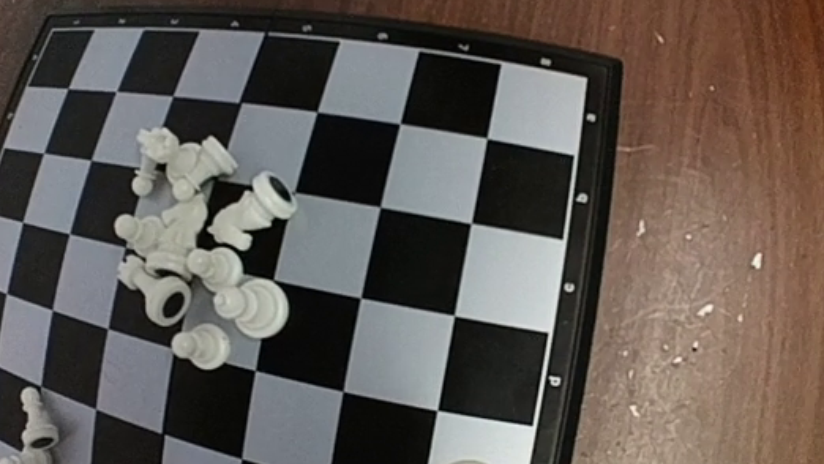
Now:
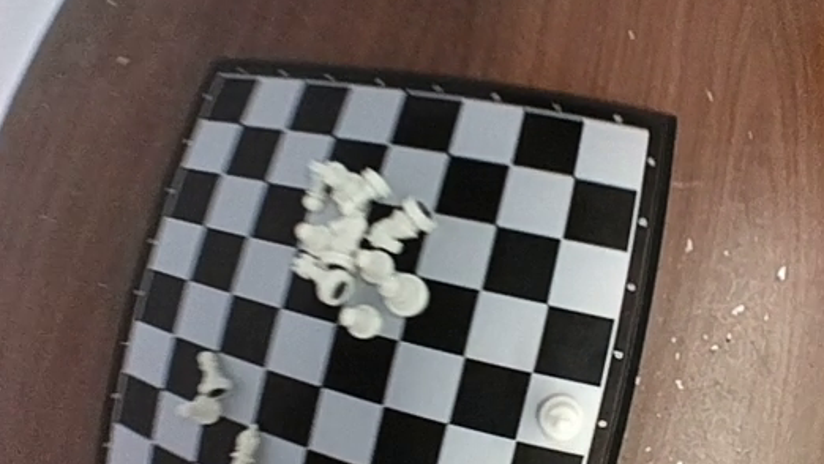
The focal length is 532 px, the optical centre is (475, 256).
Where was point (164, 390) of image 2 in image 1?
out of view
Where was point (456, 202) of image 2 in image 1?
[327, 177]
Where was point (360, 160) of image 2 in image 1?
[206, 126]
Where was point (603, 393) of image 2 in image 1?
[537, 434]
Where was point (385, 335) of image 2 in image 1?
[238, 364]
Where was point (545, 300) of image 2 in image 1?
[451, 310]
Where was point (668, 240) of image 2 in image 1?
[615, 221]
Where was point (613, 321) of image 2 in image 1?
[546, 334]
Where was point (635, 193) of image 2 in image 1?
[571, 158]
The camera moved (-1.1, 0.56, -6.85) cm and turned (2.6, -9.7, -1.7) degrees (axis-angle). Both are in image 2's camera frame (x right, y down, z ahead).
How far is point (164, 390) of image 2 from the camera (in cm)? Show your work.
Same point in image 1: out of view, so can't triangulate
Depth: about 25.4 cm
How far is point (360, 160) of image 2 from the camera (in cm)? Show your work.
Same point in image 1: (206, 126)
Lens distortion: too large to triangulate
Depth: about 26.8 cm
